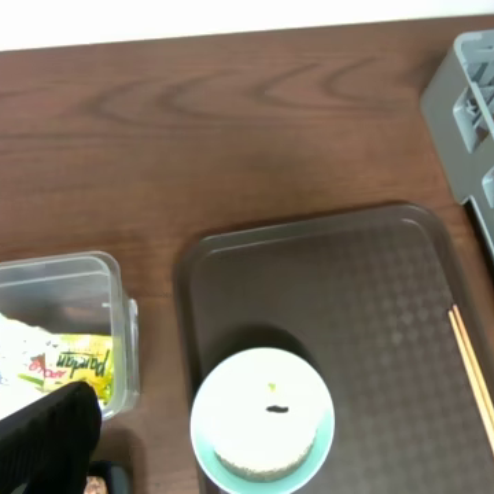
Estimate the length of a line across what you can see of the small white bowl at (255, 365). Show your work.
True span ≈ 12.2 cm
Edge pixels: (191, 420), (334, 420)
Span in the image = 334 − 191 = 143 px
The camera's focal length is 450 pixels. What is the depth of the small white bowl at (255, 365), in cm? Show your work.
Depth = focal length × true span / span in the image = 450 × 12.2 / 143 = 38.4 cm
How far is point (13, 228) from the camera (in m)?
0.459
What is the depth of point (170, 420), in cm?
40.8
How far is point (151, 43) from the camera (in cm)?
56.8
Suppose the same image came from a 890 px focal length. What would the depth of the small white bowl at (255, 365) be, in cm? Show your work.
Depth = focal length × true span / span in the image = 890 × 12.2 / 143 = 75.9 cm
